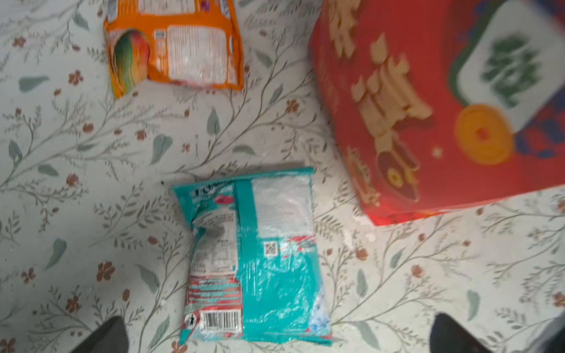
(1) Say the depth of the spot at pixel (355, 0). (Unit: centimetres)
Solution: 18.9
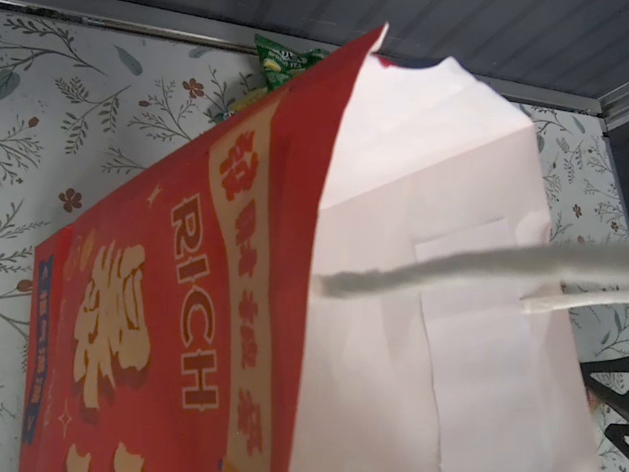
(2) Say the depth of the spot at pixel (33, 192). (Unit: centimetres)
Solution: 32.8
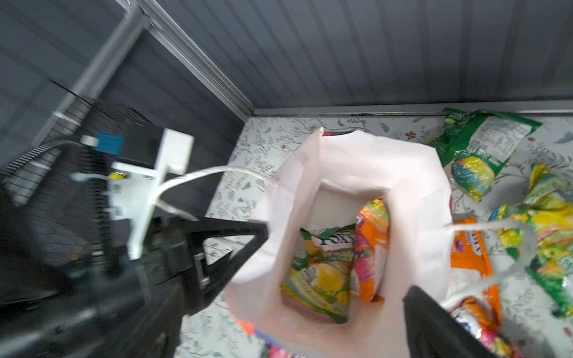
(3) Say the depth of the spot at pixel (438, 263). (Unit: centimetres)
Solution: 20.6
